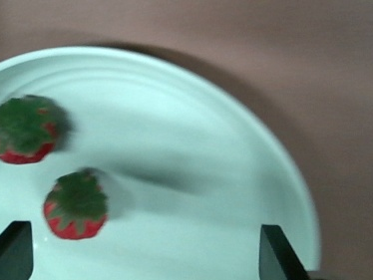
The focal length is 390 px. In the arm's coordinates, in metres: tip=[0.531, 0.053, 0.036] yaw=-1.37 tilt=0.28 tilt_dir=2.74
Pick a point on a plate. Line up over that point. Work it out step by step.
Plate: at (177, 256)
Spot straight below the gripper: (162, 195)
Gap right in the picture: about 0.007 m
Gap up in the picture: about -0.038 m
Picture right, in the arm's axes = (cos(yaw), sin(yaw)) = (cos(-1.37), sin(-1.37)) = (0.199, -0.980)
Picture up, in the arm's axes = (-sin(yaw), cos(yaw)) = (0.980, 0.199)
Move = gap right * picture right + gap up * picture up = 0.007 * (0.199, -0.980) + (-0.038) * (0.980, 0.199) = (-0.036, -0.014) m
New position = tip + move = (0.531, 0.053) + (-0.036, -0.014) = (0.495, 0.039) m
Length of the move = sqrt((-0.036)^2 + (-0.014)^2) = 0.039 m
Lined up before moving (within 0.02 m)? 0.039 >= 0.02, so no
